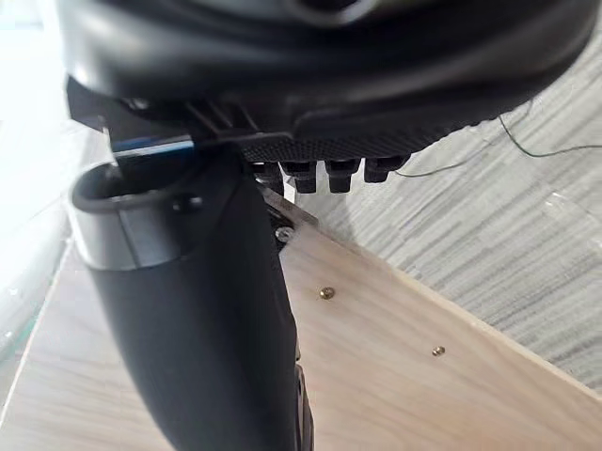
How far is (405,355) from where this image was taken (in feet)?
0.462

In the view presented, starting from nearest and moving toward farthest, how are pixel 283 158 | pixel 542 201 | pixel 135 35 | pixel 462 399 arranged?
pixel 135 35
pixel 283 158
pixel 462 399
pixel 542 201

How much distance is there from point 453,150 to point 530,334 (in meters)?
0.814

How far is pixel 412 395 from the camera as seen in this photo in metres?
0.153

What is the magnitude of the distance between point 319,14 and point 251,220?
1.51 inches

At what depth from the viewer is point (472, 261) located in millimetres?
911

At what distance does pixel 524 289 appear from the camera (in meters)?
0.753

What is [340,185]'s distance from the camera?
13.8 cm

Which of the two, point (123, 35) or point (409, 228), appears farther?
point (409, 228)

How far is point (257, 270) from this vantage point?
0.061 metres

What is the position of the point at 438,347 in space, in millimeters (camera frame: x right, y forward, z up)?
(66, 144, -60)

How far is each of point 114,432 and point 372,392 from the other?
12.7cm

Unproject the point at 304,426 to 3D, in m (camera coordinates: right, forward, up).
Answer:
(-0.001, 0.097, -0.067)

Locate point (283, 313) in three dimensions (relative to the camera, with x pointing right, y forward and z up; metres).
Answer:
(-0.006, 0.074, -0.022)

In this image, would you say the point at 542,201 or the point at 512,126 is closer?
the point at 542,201

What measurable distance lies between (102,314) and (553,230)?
3.250ft

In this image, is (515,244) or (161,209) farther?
(515,244)

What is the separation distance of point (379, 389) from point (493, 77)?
0.483 ft

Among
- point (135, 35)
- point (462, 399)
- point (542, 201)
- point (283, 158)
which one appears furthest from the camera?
point (542, 201)

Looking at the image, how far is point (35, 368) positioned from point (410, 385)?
0.561ft

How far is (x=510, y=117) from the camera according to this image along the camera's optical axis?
106.4 centimetres

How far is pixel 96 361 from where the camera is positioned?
115 millimetres

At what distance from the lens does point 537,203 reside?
828mm
